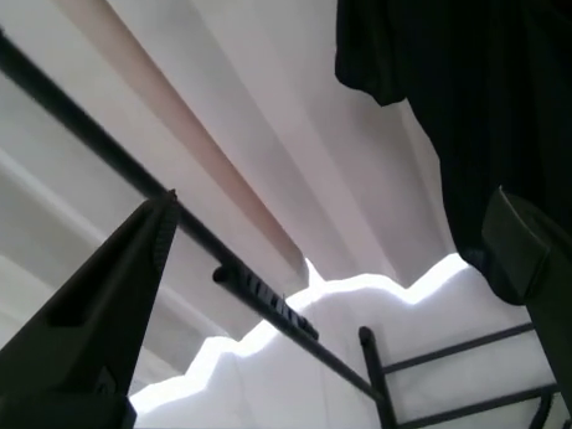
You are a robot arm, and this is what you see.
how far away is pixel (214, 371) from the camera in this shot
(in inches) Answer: 49.5 inches
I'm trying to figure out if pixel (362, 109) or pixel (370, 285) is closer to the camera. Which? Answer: pixel (362, 109)
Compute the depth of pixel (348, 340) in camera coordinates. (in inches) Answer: 44.7 inches
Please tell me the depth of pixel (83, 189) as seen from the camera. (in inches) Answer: 33.4 inches
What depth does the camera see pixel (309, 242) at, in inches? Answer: 42.3 inches
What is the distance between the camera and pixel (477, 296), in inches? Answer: 41.1 inches
